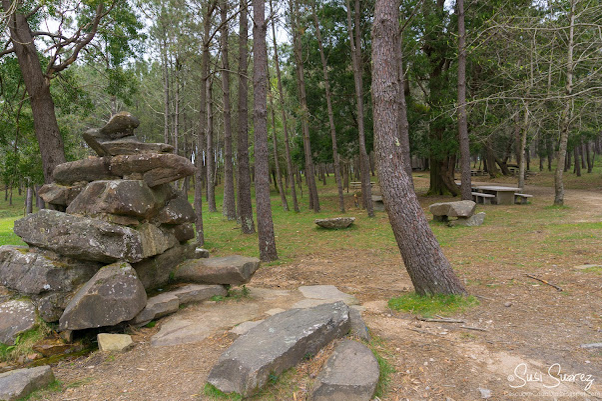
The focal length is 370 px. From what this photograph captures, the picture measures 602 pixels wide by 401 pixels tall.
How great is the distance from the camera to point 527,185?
28.8 meters

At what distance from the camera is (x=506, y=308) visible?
5.28 m

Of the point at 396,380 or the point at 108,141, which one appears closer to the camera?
the point at 396,380

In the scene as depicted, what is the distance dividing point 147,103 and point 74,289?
3065cm

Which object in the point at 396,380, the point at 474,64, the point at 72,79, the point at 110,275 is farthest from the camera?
the point at 474,64

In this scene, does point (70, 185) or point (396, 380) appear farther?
point (70, 185)

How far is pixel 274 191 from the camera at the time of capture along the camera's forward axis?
38.3m

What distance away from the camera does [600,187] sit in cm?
2453

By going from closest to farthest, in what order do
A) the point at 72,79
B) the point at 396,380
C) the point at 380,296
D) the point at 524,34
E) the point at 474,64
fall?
the point at 396,380
the point at 380,296
the point at 524,34
the point at 72,79
the point at 474,64

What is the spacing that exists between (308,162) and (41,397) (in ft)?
54.9

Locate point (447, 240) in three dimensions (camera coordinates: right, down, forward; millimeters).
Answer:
(4438, 1209, 11084)

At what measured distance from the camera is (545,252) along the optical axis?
8451mm

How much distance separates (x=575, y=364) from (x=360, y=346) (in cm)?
210

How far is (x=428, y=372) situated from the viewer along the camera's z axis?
3688mm

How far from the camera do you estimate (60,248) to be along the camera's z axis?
5.61 m

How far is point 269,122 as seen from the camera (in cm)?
3309

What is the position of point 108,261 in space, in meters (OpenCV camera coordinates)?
(-3.09, 0.98, 5.91)

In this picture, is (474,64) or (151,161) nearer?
(151,161)

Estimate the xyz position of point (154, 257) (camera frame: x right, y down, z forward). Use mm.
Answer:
(-2659, 1032, 6673)

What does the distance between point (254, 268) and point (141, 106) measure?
36.3 m

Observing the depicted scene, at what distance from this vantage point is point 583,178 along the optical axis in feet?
102

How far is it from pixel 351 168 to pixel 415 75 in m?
44.3

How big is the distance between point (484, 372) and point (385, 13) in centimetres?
504
